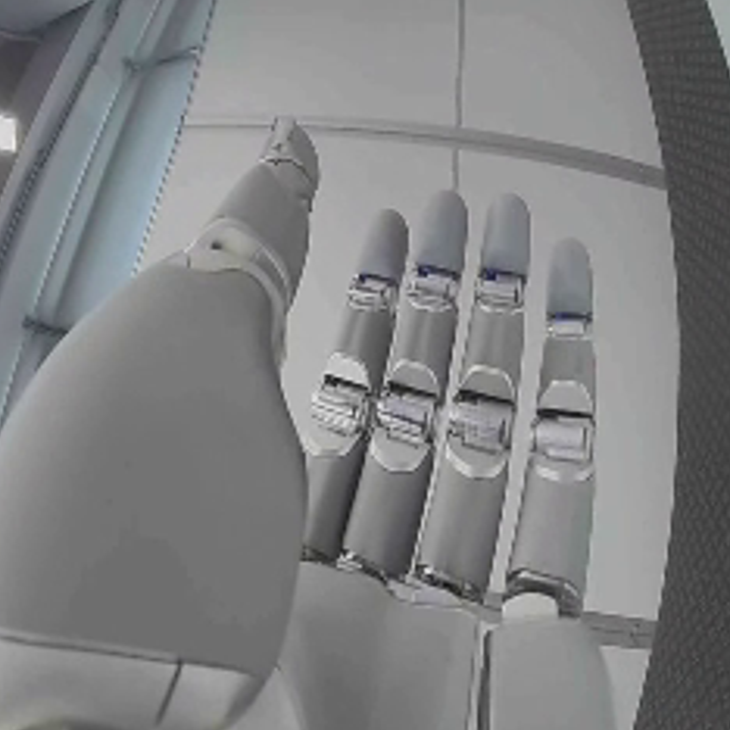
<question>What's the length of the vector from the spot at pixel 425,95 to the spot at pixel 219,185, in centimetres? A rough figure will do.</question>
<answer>Estimated: 64 cm.</answer>
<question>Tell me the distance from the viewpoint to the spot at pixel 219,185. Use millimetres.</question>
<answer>1113 mm or so.</answer>
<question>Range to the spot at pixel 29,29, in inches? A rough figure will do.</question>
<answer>52 in or so.</answer>
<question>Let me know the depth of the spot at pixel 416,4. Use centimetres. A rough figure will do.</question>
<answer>The depth is 119 cm.</answer>
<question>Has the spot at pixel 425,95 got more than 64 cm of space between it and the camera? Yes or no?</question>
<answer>Yes</answer>
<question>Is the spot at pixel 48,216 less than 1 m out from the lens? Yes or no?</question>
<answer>No</answer>
